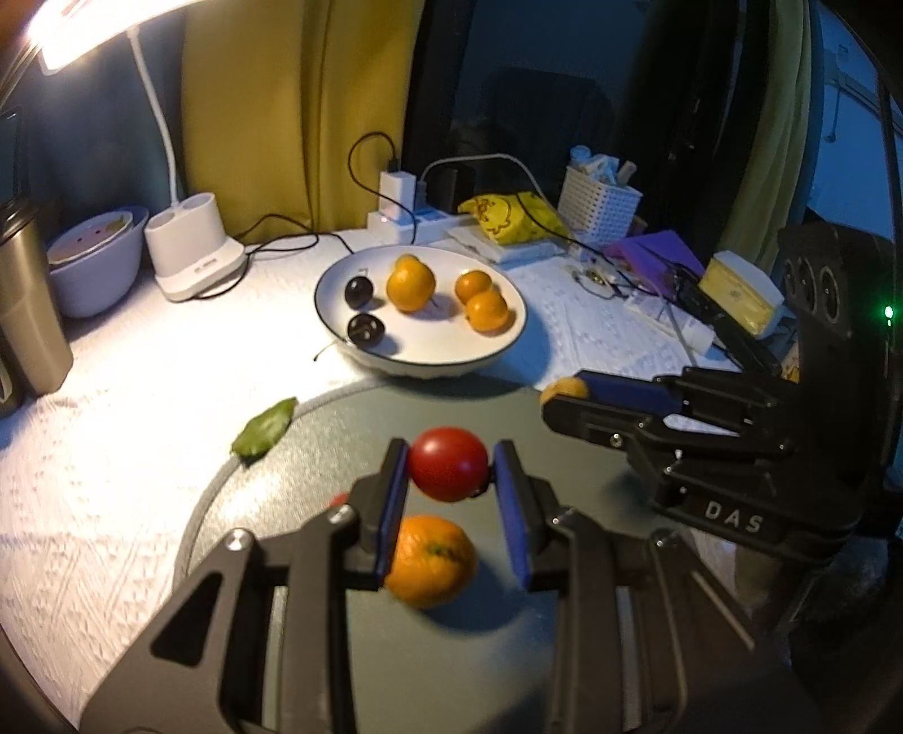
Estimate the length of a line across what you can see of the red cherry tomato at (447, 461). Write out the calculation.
Physical size ≈ 2.5 cm
Endpoints: (446, 427), (449, 502)
Size in pixels = sqrt((449 - 446)^2 + (502 - 427)^2) = 75 px
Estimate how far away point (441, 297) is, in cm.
31.9
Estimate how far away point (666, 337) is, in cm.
35.0
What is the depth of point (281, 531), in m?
0.15
